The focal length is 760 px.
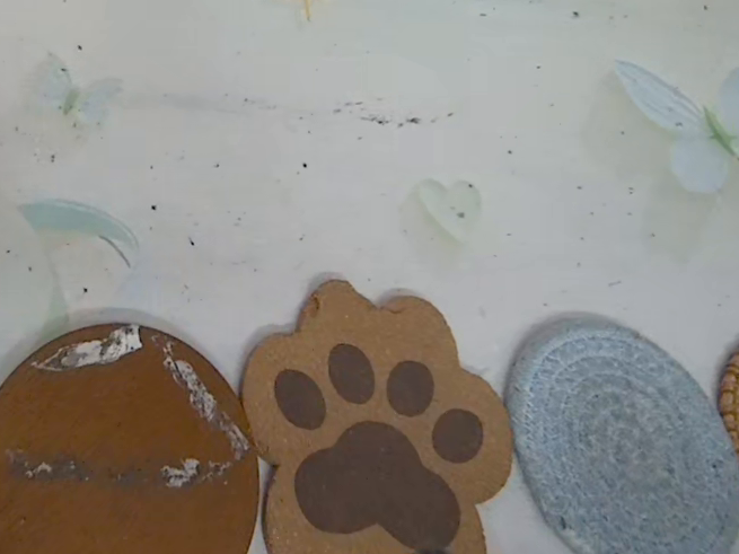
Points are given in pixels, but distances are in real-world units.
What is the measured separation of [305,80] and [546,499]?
21.1 cm

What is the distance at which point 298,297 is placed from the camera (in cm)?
34.8

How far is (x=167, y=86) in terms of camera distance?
0.360 meters

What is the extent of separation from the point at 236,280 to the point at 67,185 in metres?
0.087

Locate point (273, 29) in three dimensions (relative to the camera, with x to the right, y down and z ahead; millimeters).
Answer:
(-53, -126, 398)

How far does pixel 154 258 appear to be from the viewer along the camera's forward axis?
0.326 metres

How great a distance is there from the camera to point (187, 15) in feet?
1.245

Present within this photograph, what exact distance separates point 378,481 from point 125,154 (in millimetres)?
172

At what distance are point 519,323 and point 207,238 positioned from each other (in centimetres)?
15.3

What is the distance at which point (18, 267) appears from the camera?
300mm

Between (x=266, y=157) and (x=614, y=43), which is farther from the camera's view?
(x=614, y=43)

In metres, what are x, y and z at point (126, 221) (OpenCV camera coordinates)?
(-0.110, -0.023, 0.327)

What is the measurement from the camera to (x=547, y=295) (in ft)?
1.316

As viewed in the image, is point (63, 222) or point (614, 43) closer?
point (63, 222)

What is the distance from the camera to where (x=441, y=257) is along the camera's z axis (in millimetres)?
386

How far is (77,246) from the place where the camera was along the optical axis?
31.4 centimetres

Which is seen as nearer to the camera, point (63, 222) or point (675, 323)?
point (63, 222)
